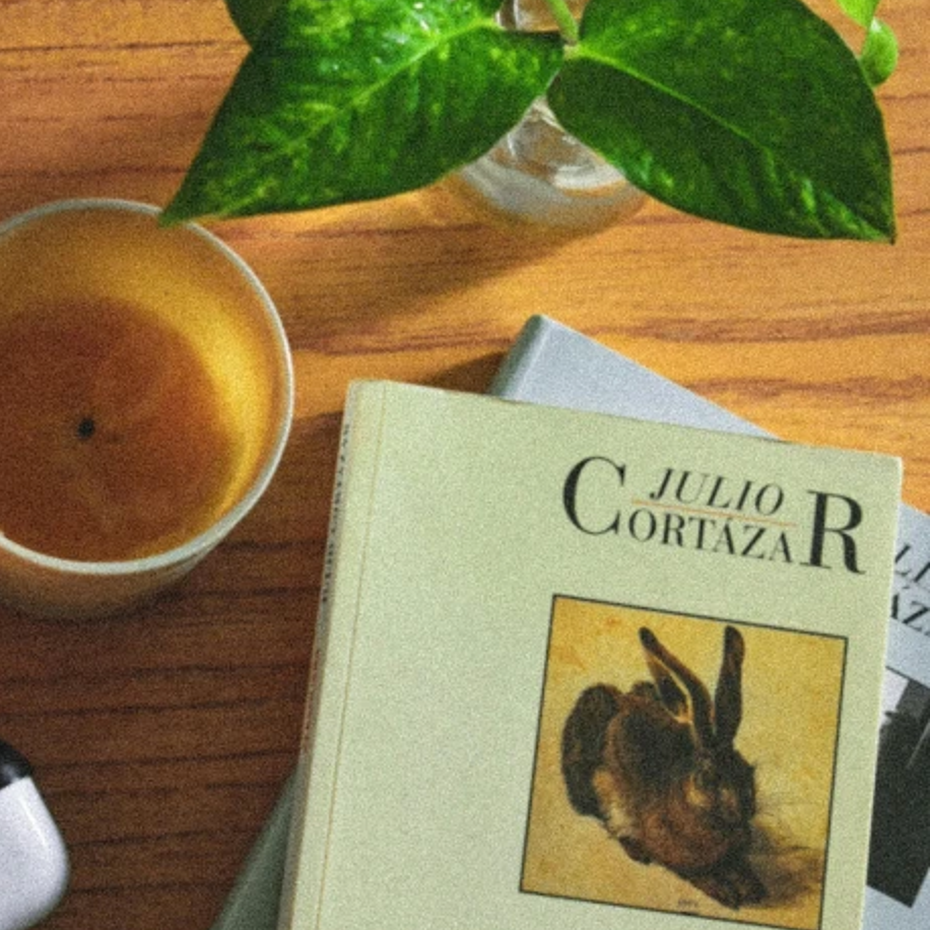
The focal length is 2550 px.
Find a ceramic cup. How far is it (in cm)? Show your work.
Location: (94, 403)
Opposite edges: (13, 602), (163, 228)
Size in pixels = √((163 - 13)² + (602 - 228)²) = 403 px
Real size ≈ 8.6 cm
Depth = focal length × real size / size in pixels = 2550 × 8.6 / 403 = 54.4 cm
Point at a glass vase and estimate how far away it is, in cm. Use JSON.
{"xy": [537, 139], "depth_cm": 56.3}
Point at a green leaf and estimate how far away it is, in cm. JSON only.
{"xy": [376, 72], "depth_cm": 45.8}
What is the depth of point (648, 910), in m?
0.546
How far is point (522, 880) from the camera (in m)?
0.544
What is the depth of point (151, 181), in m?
0.587
